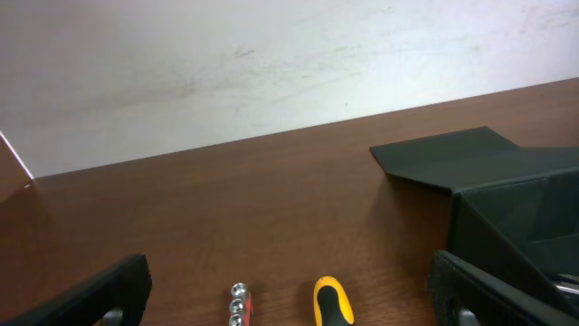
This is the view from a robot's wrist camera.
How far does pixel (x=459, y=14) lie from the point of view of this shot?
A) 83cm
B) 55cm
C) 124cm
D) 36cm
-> B) 55cm
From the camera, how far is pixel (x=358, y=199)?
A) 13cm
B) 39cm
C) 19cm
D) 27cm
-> B) 39cm
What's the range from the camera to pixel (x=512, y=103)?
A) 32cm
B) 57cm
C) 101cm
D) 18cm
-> B) 57cm
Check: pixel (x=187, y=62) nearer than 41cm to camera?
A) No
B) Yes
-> A) No
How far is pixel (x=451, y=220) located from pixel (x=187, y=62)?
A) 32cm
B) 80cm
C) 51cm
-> C) 51cm
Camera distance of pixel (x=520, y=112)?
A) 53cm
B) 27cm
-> A) 53cm
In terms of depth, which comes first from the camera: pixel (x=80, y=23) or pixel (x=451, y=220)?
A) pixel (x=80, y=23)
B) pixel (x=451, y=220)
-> B) pixel (x=451, y=220)
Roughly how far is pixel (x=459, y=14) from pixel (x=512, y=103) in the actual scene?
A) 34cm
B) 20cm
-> B) 20cm
